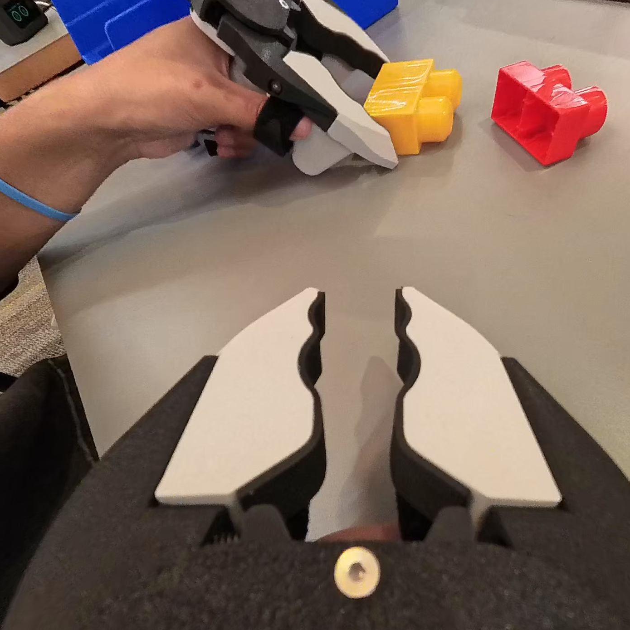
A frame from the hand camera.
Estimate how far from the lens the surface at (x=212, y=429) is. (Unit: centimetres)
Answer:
7.7 cm
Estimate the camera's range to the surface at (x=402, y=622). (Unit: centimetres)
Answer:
4.3 cm
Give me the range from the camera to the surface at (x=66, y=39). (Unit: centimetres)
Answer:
60.4 cm
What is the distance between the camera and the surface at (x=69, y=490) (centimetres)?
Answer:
25.0 cm
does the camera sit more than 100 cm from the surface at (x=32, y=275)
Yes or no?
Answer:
yes
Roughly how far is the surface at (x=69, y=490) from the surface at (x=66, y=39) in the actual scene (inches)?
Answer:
26.1 in
